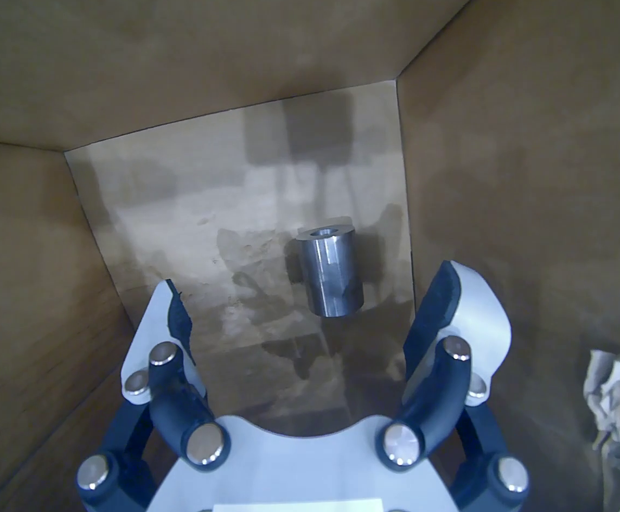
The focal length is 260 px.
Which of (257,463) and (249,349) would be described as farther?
(249,349)

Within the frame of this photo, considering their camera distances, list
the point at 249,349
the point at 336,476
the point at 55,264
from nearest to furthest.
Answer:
the point at 336,476
the point at 55,264
the point at 249,349

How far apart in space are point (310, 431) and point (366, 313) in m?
0.120

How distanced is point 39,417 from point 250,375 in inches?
5.00

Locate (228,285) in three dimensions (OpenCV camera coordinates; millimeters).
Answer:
(-61, 23, 195)

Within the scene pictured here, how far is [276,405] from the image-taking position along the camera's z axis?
22.2cm

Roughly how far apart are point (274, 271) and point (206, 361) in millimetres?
92

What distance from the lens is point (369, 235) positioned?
0.623 ft

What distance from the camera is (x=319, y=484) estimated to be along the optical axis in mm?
53

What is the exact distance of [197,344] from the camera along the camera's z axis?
206 mm

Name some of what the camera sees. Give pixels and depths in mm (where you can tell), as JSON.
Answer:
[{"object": "box", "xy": [492, 130]}, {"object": "metal cylinder", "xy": [328, 272], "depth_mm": 159}]

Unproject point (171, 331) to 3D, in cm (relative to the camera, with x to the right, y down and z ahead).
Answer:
(-4.8, 2.7, 9.2)

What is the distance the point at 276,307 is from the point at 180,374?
0.125 m

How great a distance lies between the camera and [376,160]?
177mm

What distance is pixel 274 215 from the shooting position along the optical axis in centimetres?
18.3

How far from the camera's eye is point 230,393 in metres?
0.217

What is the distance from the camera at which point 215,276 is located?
0.192 meters

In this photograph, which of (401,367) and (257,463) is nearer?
(257,463)
